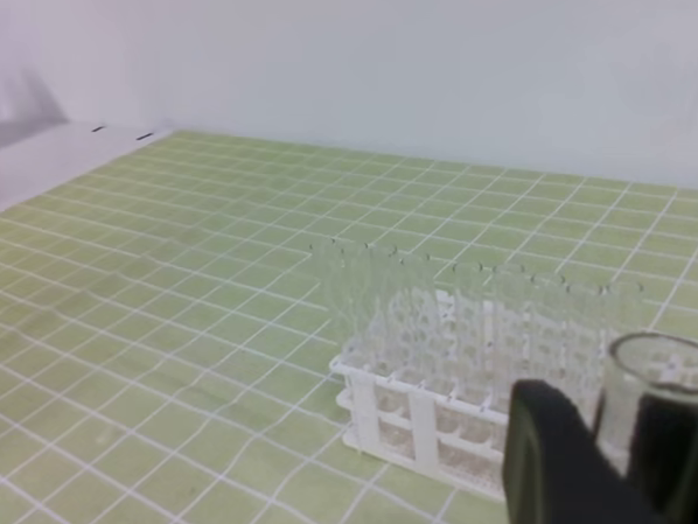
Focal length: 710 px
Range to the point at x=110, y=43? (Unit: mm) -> 1195 mm
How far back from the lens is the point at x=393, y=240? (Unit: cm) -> 72.7 cm
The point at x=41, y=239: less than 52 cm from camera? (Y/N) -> N
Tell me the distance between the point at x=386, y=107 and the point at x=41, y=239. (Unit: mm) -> 458 mm
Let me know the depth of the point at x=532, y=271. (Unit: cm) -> 63.7 cm
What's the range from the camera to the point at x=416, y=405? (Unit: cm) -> 40.9 cm
